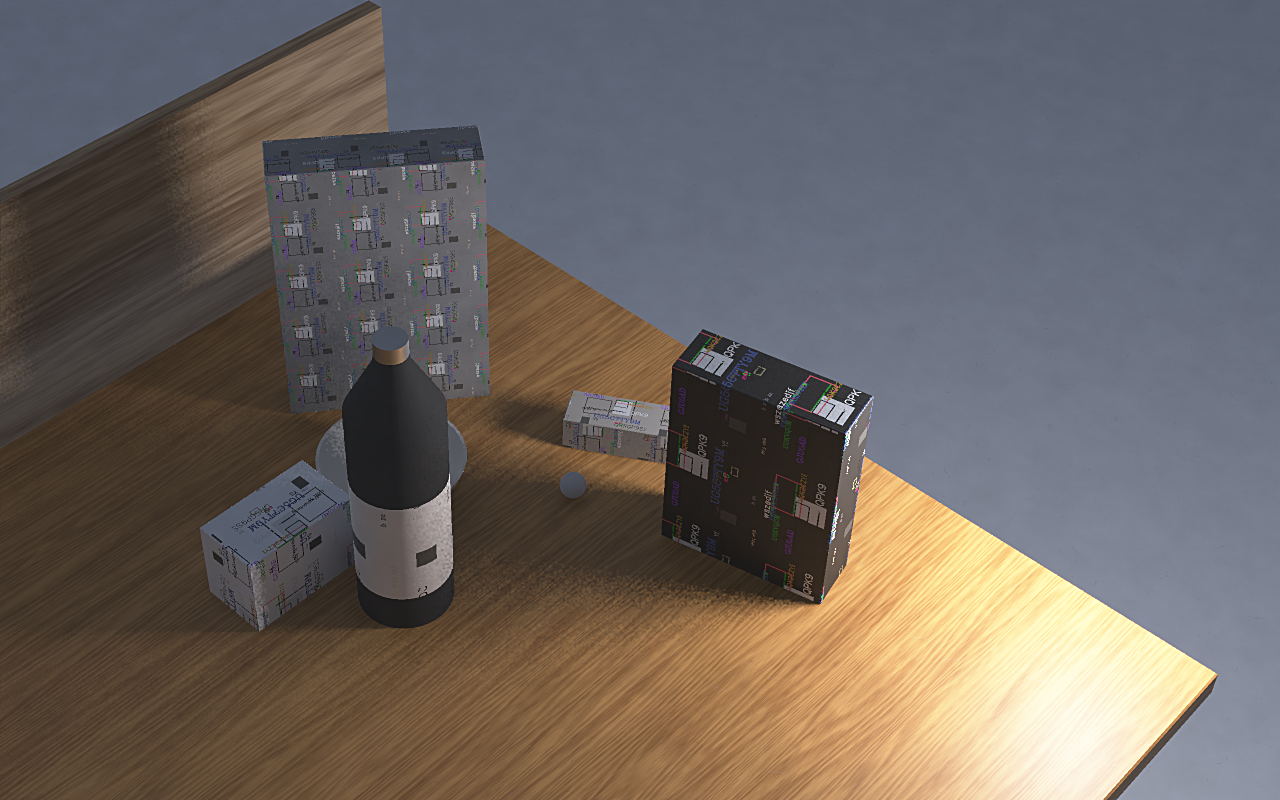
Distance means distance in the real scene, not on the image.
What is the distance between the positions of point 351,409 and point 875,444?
1.46 metres

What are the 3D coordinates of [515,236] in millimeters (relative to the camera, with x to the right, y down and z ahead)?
(-206, -271, 3315)

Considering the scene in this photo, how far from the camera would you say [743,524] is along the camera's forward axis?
6.012 feet

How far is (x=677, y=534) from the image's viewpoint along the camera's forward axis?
1889 mm

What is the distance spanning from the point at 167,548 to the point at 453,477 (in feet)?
0.90

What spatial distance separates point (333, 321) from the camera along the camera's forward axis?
6.332 ft

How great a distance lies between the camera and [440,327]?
6.428 feet

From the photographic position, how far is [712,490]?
71.88 inches

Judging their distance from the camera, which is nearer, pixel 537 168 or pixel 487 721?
pixel 487 721

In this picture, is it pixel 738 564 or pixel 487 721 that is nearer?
pixel 487 721

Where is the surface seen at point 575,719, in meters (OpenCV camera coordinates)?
(-0.056, 0.278, 1.740)

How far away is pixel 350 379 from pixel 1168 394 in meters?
1.56

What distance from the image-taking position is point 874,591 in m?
1.86

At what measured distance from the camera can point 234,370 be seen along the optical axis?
204.7 centimetres

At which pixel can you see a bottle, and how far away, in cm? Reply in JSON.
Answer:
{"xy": [399, 487], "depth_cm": 168.2}

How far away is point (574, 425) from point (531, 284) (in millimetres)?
258

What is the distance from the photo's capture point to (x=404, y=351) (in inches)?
63.93
